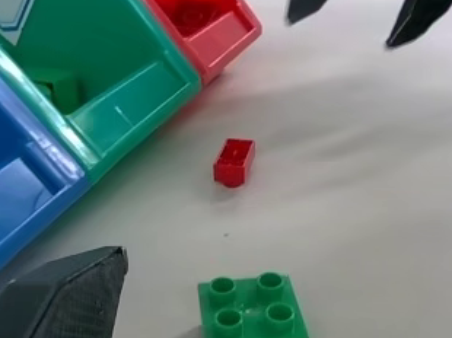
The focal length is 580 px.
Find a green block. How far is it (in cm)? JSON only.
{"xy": [252, 329], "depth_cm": 18.0}
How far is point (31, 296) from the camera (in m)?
0.072
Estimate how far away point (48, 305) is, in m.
0.071
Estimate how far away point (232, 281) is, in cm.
19.3
